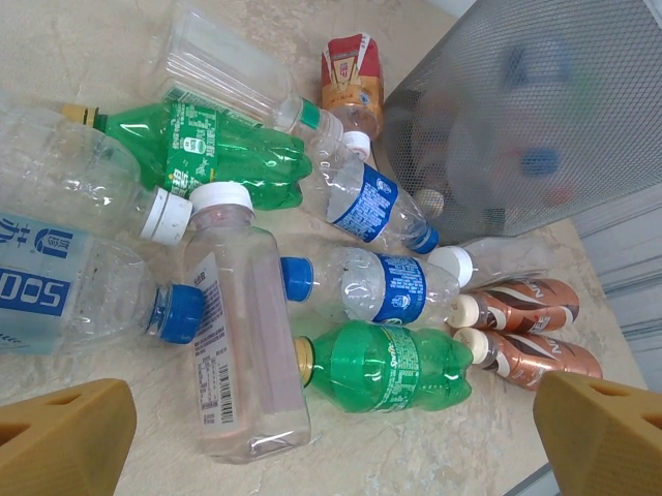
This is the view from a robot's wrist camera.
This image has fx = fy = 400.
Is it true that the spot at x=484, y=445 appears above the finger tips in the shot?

No.

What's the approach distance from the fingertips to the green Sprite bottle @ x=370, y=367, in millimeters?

About 125 mm, forward only.

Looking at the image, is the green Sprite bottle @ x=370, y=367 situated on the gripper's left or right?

Easy: right.

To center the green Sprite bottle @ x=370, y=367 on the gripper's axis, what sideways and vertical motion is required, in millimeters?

The gripper should go 26 mm right and 109 mm down.

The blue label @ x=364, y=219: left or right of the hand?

Easy: right.

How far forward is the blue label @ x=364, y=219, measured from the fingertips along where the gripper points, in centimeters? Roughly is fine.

Estimated 25 cm.

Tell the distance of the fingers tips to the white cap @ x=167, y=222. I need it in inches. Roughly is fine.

I'd put it at 7 in.

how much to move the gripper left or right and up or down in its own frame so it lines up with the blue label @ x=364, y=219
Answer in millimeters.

To line the gripper up with the blue label @ x=364, y=219 in its own frame, it should move 29 mm right and 58 mm down.

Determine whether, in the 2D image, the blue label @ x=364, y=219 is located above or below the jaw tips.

In the 2D image, the blue label @ x=364, y=219 is above the jaw tips.

